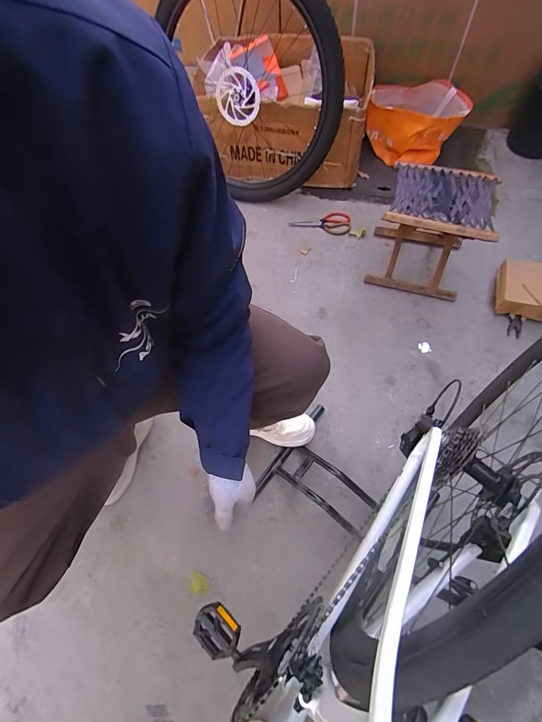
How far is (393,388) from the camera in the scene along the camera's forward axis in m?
1.046

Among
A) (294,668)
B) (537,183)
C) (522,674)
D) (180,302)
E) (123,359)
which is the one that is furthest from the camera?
(537,183)

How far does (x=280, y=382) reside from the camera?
22.23 inches

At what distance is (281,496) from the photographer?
0.944 meters

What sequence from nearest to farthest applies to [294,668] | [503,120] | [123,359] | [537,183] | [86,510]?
[123,359], [294,668], [86,510], [537,183], [503,120]

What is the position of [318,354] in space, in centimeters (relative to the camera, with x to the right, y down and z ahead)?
(7.9, -1.1, 58.2)

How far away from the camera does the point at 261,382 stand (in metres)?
0.560

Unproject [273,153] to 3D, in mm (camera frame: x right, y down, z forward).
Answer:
(10, -825, 1386)

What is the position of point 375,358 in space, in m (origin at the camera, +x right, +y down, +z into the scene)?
(0.327, -0.008, 1.090)

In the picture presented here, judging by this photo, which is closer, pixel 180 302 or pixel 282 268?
pixel 180 302

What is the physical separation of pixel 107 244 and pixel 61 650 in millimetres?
1042

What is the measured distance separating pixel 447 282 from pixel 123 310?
3.862 feet

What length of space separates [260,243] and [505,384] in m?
0.924

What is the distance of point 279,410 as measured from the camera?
1.945ft

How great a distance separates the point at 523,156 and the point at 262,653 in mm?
1704

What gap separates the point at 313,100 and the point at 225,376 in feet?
4.078

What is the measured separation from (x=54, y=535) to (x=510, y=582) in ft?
2.269

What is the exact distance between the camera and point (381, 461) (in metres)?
0.946

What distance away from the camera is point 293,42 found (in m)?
1.385

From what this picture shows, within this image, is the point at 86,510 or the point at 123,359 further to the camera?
the point at 86,510

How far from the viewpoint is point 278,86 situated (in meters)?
1.344

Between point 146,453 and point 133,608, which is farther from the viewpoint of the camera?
point 146,453

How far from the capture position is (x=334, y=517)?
85.7cm
